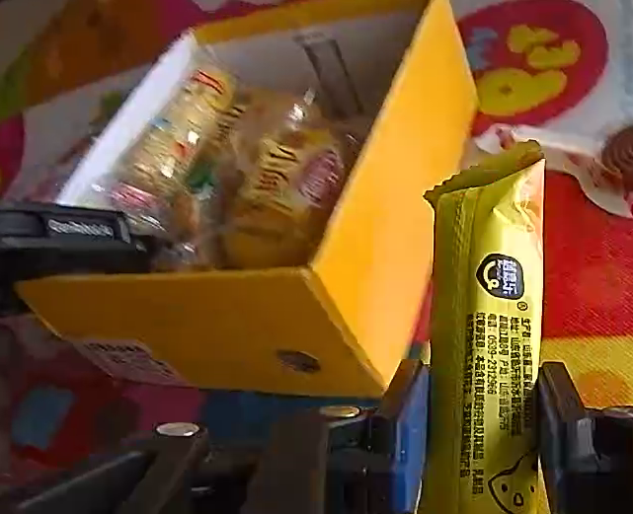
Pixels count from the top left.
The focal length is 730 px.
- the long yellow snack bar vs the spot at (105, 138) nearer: The long yellow snack bar.
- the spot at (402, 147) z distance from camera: 29.8 cm.
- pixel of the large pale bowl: Not in view.
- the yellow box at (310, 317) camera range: 25.1 cm.
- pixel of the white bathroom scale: Not found.
